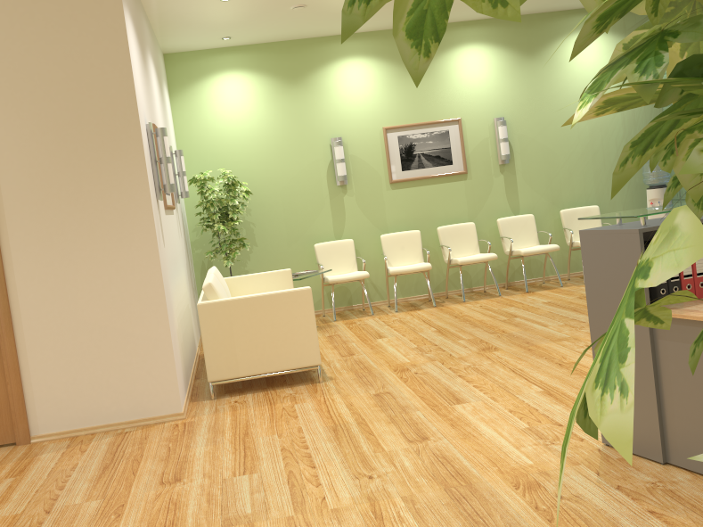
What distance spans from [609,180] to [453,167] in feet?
6.76

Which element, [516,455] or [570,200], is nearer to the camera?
[516,455]

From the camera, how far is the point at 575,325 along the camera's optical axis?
7.09 meters

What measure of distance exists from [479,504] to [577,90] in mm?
7729

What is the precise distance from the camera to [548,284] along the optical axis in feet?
32.1

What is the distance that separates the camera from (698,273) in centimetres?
369

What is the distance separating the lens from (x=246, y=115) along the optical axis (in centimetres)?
947

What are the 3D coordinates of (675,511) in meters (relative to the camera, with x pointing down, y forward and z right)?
(0.97, 3.15, 1.27)

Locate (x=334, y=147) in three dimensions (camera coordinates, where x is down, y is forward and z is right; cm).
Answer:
(-140, 954, -21)

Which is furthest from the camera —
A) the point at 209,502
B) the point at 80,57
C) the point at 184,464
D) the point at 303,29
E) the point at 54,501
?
the point at 303,29

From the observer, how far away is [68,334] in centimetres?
535

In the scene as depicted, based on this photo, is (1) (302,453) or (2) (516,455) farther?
(1) (302,453)

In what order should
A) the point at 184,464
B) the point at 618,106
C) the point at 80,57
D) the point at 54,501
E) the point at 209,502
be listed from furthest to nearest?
the point at 80,57
the point at 184,464
the point at 54,501
the point at 209,502
the point at 618,106

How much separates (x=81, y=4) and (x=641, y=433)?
4310mm

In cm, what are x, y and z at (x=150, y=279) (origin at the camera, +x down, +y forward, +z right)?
(11, 541, -139)

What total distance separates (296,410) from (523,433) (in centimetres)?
167

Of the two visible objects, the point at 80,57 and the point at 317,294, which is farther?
the point at 317,294

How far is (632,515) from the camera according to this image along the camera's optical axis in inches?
124

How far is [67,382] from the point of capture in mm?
5371

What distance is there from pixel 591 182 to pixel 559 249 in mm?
1308

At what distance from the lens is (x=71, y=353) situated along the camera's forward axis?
5364 millimetres

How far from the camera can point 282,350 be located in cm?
601

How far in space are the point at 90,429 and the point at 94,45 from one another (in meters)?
2.61
